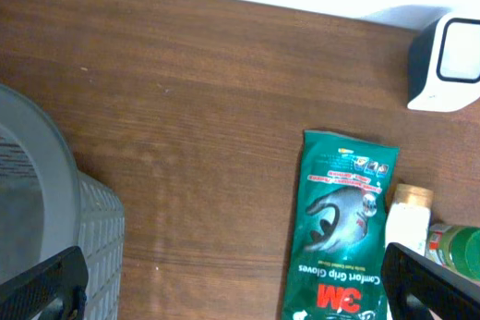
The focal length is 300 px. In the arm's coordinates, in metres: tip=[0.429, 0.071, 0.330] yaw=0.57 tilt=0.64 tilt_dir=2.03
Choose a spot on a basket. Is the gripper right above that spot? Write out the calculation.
Basket: at (25, 207)
Spot straight below the gripper: (215, 222)
Gap right in the picture ≈ -0.255 m
Gap up in the picture ≈ 0.017 m
Picture right, in the arm's axes = (cos(yaw), sin(yaw)) = (cos(0.57), sin(0.57)) = (0.842, 0.540)
Picture up, in the arm's axes = (-sin(yaw), cos(yaw)) = (-0.540, 0.842)
Move = gap right × picture right + gap up × picture up = -0.255 × (0.842, 0.540) + 0.017 × (-0.540, 0.842) = (-0.224, -0.123) m
New position = tip + move = (0.429, 0.071) + (-0.224, -0.123) = (0.205, -0.052) m
Distance to move = √((-0.224)² + (-0.123)²) = 0.256 m
Lined up (within 0.02 m)? 0.256 ≥ 0.02, so no
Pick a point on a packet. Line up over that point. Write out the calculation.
Packet: at (334, 292)
Spot straight below the gripper: (215, 222)
Gap right in the picture ≈ 0.163 m
Gap up in the picture ≈ -0.090 m
Picture right, in the arm's axes = (cos(yaw), sin(yaw)) = (cos(0.57), sin(0.57)) = (0.842, 0.540)
Picture up, in the arm's axes = (-sin(yaw), cos(yaw)) = (-0.540, 0.842)
Move = gap right × picture right + gap up × picture up = 0.163 × (0.842, 0.540) + (-0.090) × (-0.540, 0.842) = (0.186, 0.012) m
New position = tip + move = (0.429, 0.071) + (0.186, 0.012) = (0.615, 0.083) m
Distance to move = √(0.186² + 0.012²) = 0.186 m
Lined up before the move (within 0.02 m)? 0.186 ≥ 0.02, so no
